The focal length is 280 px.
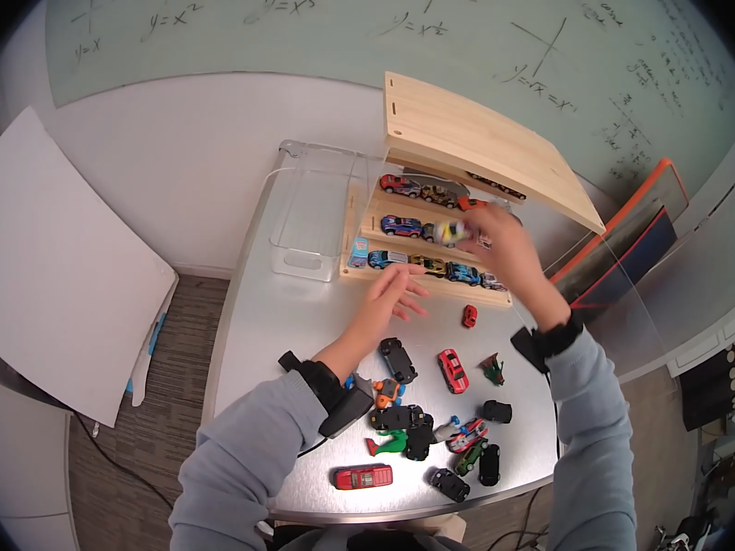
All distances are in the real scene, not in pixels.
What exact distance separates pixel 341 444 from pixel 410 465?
100 millimetres

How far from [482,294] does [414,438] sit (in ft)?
0.923

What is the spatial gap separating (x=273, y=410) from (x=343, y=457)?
0.397ft

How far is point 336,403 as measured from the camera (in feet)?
0.957

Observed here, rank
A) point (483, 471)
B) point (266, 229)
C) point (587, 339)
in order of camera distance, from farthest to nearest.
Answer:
point (266, 229) → point (483, 471) → point (587, 339)

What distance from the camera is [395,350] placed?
1.223ft

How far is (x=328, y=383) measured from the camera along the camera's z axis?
0.293 metres

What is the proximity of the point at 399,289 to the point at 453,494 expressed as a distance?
293 mm

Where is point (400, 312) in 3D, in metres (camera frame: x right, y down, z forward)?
(0.044, 0.050, 0.377)

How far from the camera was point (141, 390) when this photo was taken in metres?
0.780

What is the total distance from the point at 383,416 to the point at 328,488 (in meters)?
0.120

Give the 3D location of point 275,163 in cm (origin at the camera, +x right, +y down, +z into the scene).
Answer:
(-19.4, -24.1, 54.5)

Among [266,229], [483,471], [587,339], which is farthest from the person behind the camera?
[266,229]

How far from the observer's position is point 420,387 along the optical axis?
0.369 m

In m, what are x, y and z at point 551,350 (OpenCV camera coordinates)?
(0.226, 0.088, 0.283)

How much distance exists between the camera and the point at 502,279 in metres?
0.297

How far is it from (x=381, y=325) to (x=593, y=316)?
615 millimetres

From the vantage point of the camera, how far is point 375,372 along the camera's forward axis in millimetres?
363

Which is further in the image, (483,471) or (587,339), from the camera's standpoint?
(483,471)

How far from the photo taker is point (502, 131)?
32.5 centimetres

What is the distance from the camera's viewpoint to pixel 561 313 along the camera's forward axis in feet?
0.867

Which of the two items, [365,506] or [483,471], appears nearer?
[365,506]

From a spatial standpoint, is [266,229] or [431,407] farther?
[266,229]
